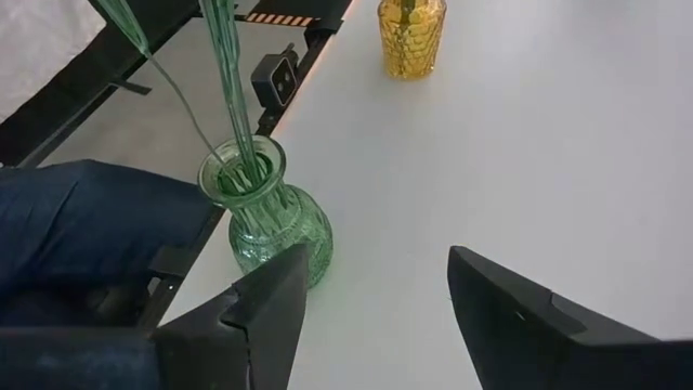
Input: So how far away from us is the spot at (226, 261) in this picture?
Output: about 31.2 cm
Input: Check whether the spot at (586, 263) lies at a greater depth than the spot at (593, 77).
Output: no
Input: What's the depth of the spot at (474, 174) in this frame?
Output: about 33.5 cm
